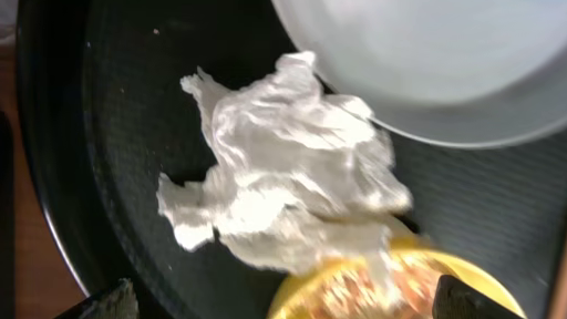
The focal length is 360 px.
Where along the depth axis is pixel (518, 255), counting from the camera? Around 19 cm
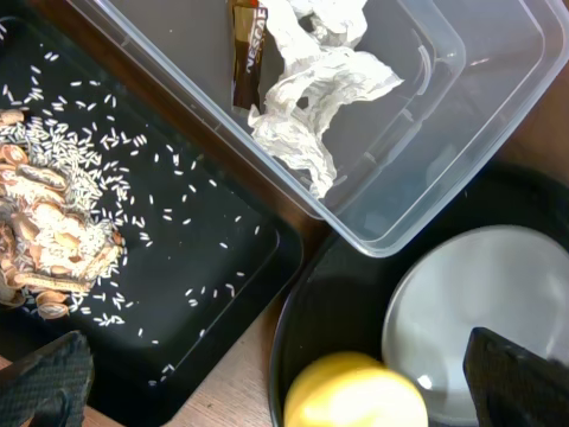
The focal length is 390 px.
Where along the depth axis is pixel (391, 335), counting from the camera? Around 34 cm
